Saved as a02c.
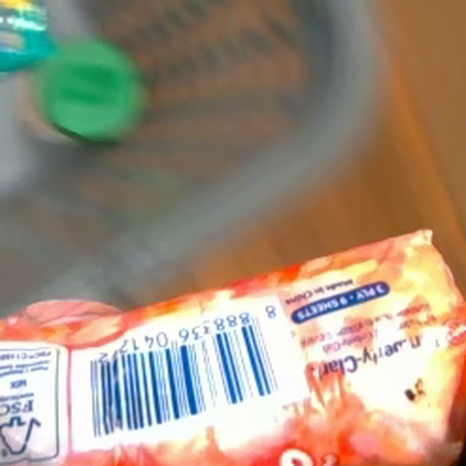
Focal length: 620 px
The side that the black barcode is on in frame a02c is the left.
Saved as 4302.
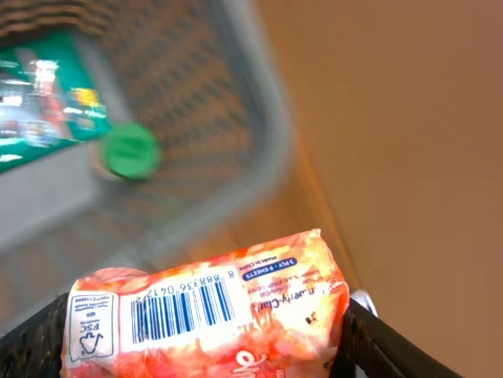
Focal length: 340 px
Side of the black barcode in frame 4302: left.
